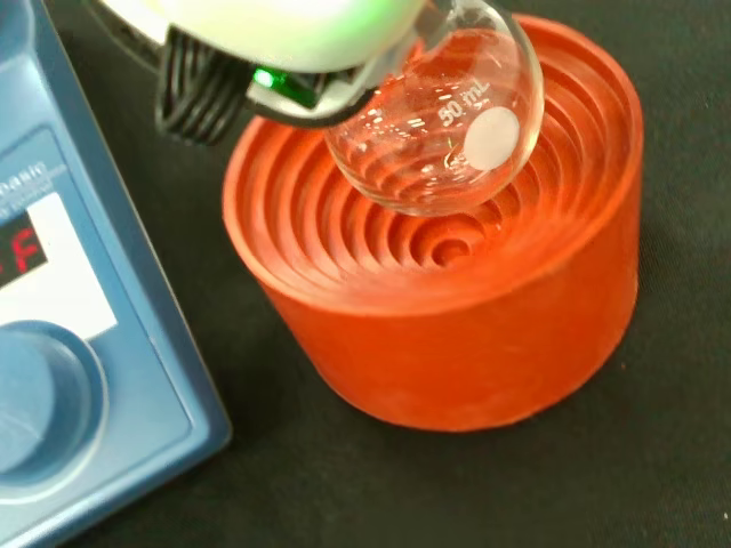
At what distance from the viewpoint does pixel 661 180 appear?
194 millimetres

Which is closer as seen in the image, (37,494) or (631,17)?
(37,494)

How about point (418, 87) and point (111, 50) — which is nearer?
point (418, 87)

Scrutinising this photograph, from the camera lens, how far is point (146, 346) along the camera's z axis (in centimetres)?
16.1

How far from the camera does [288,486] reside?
17.3cm

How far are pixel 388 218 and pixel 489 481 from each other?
0.220ft

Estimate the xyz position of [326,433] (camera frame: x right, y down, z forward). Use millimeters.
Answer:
(-11, 40, 178)

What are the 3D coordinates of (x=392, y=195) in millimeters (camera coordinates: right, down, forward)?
(5, -17, 149)

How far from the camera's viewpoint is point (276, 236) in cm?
16.2

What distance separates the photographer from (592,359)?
0.530ft

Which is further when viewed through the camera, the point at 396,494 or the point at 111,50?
the point at 111,50

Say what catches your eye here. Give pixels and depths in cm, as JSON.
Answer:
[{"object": "flask", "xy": [440, 121], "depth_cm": 14.2}]

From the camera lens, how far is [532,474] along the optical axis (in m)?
0.160

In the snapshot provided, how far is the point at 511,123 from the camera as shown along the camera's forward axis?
141 millimetres

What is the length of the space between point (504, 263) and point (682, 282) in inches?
2.42

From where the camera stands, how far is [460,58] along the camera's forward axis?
13.8cm

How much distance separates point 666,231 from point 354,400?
0.306 ft
